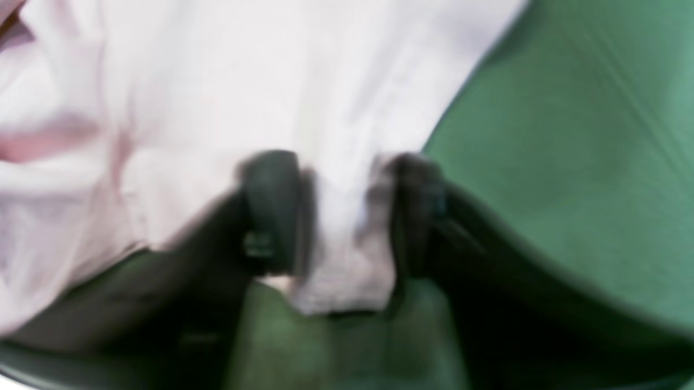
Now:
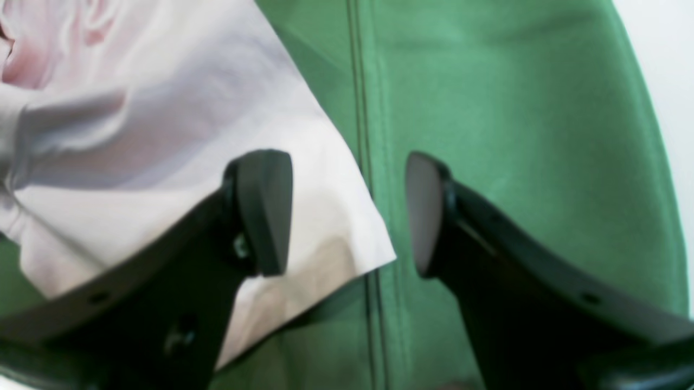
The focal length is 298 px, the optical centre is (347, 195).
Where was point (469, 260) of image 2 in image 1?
on the gripper
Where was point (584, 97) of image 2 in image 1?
out of view
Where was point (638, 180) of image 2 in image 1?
out of view
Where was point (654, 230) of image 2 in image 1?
out of view
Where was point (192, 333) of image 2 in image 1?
on the gripper
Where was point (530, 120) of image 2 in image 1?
out of view
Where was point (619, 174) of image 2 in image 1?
out of view
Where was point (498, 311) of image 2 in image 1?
on the gripper
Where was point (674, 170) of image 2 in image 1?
out of view
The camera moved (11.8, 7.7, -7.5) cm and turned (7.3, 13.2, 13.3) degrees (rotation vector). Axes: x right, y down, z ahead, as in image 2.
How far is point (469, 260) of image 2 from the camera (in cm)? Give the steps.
Same point in image 1: it moves with the camera, so can't triangulate
Depth ≈ 7.6 cm
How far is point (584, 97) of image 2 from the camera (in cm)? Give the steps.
Same point in image 1: out of view, so can't triangulate
Depth ≈ 18.3 cm
